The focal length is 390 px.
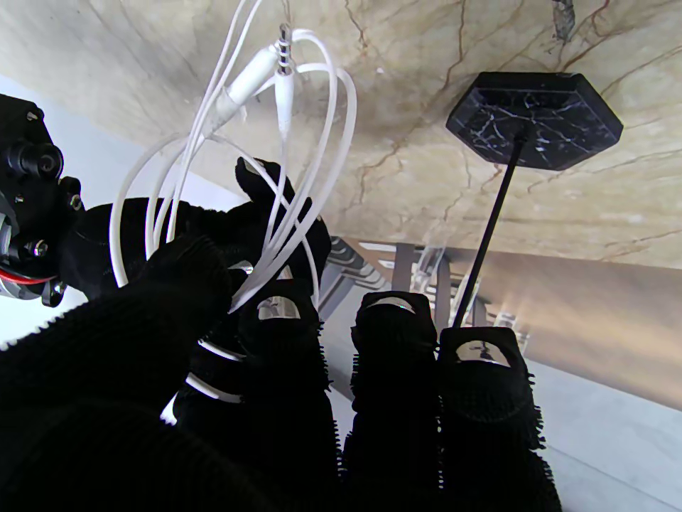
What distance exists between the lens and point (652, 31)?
180 millimetres

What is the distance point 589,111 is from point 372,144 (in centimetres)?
19.3

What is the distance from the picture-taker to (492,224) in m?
0.253

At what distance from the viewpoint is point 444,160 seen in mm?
361

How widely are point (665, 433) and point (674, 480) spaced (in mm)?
41

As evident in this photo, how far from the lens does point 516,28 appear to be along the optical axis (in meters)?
0.201

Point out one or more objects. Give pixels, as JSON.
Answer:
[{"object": "strands", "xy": [296, 213]}, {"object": "plug", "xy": [284, 50]}]

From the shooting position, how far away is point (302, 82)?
1.052 ft

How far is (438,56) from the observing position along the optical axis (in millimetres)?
238

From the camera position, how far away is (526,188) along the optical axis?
1.174 ft

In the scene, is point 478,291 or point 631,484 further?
point 478,291

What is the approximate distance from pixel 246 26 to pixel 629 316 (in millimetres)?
479

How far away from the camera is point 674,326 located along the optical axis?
420 mm

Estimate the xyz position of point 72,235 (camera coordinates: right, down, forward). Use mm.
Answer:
(-141, -11, 192)

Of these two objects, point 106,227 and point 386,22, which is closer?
point 106,227

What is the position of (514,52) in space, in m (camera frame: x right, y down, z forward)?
(0.091, -0.107, 0.216)

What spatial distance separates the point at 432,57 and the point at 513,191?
0.579ft

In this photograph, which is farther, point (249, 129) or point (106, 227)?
point (249, 129)
